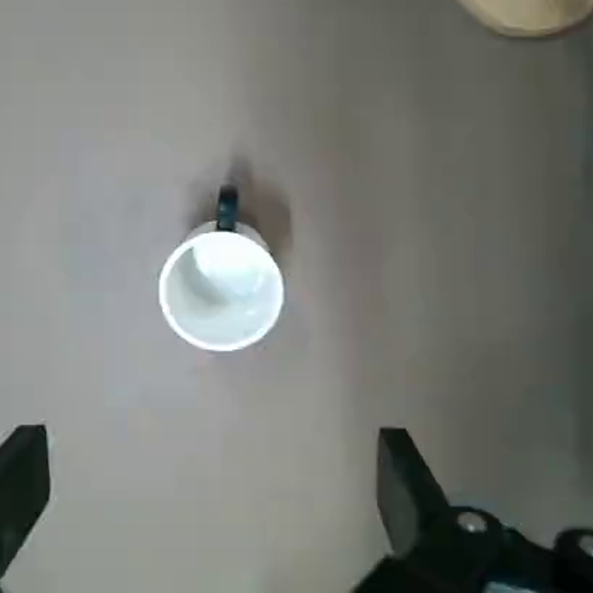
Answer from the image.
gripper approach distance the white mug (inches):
14.3
